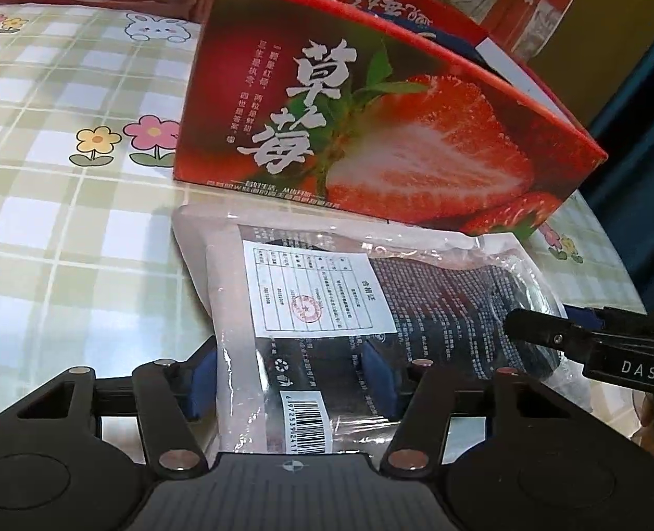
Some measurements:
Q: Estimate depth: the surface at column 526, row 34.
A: around 480 millimetres
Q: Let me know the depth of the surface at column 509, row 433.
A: around 64 millimetres
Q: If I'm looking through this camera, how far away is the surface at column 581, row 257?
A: around 389 millimetres
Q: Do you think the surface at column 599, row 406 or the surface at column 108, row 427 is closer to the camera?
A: the surface at column 108, row 427
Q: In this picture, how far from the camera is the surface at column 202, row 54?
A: around 149 millimetres
